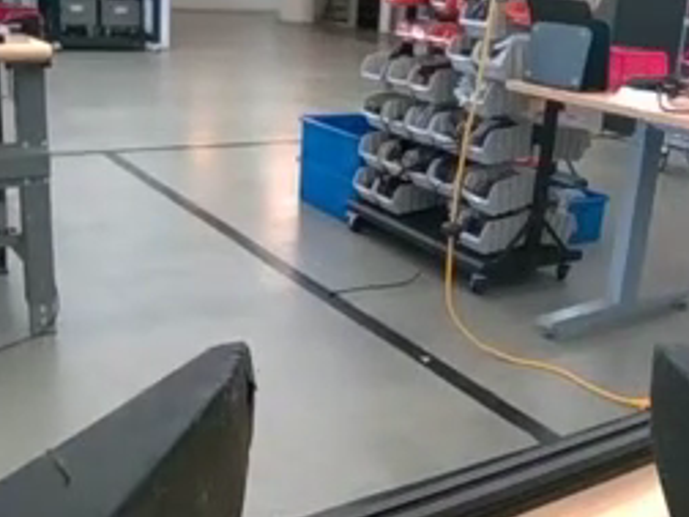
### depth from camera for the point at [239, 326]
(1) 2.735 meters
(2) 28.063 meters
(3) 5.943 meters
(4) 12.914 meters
1

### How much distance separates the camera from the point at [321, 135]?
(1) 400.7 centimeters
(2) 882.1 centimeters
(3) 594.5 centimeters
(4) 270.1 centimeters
1

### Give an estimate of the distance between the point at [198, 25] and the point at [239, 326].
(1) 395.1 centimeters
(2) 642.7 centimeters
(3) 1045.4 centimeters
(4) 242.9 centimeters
1

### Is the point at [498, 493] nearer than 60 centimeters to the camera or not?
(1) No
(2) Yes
2

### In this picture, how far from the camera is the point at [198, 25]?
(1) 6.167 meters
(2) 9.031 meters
1

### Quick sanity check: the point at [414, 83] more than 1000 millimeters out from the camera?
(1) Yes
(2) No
1

